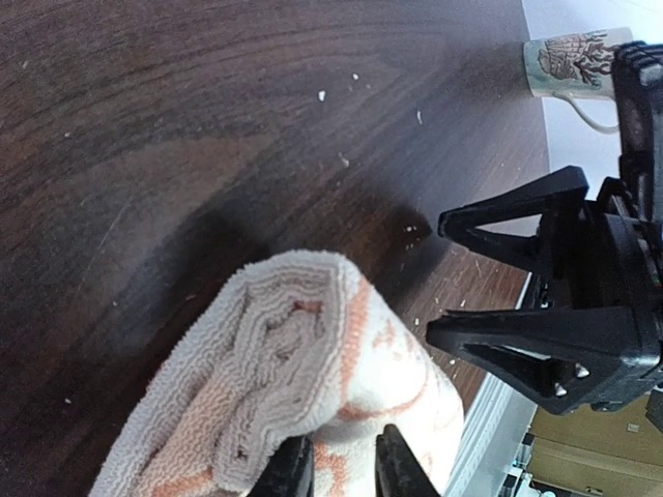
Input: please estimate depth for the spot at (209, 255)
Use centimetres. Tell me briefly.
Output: It's roughly 8.8 centimeters from the lens.
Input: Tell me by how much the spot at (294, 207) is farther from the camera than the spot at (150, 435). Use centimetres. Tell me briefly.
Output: I'd say 4.1 centimeters.
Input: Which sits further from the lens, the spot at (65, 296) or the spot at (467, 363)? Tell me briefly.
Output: The spot at (467, 363) is the farther one.
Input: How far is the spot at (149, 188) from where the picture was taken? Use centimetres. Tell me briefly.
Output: Looks like 7.3 centimeters.
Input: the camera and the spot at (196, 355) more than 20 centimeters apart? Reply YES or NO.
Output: NO.
